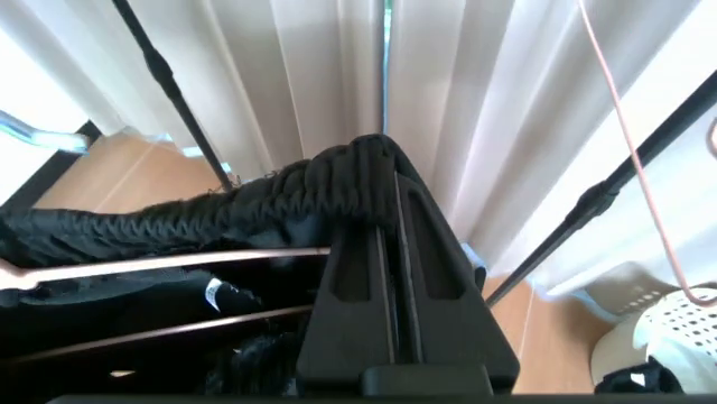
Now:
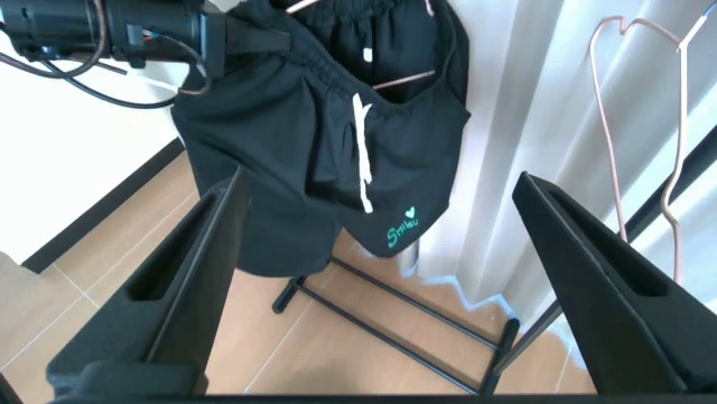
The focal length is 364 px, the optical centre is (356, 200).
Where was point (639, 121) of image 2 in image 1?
[616, 51]
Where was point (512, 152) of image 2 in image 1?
[480, 97]
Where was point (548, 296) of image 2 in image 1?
[515, 241]
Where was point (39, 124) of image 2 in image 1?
out of view
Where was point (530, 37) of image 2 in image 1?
out of view
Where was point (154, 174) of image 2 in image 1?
[70, 164]
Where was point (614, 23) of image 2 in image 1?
out of view
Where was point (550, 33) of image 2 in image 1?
out of view
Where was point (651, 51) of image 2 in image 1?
out of view
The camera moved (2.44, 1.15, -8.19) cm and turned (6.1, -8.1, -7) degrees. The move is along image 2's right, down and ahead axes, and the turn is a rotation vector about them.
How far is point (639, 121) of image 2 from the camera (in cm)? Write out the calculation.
In image 1: (616, 51)
Lens distortion: small
With the camera's turn undone = (616, 51) rotated by (-6.1, 8.1, 7) degrees = (708, 117)
Disparity in x = 708 - 639 = 69 px
Pixels from centre = 708 - 356 = 352 px
Depth = (focal length · move right - pixels from centre · move ahead) / disparity = (364 · 2.44 - 352 · (-8.19)) / 69 = (888.16 - (-2882.88)) / 69 = 3771.04 / 69 = 54.7 cm
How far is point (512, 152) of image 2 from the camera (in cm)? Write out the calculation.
In image 1: (480, 97)
Lens distortion: small
With the camera's turn undone = (480, 97) rotated by (-6.1, 8.1, 7) degrees = (547, 152)
Disparity in x = 547 - 512 = 35 px
Pixels from centre = 547 - 356 = 191 px
Depth = (focal length · move right - pixels from centre · move ahead) / disparity = (364 · 2.44 - 191 · (-8.19)) / 35 = (888.16 - (-1564.29)) / 35 = 2452.45 / 35 = 70.1 cm
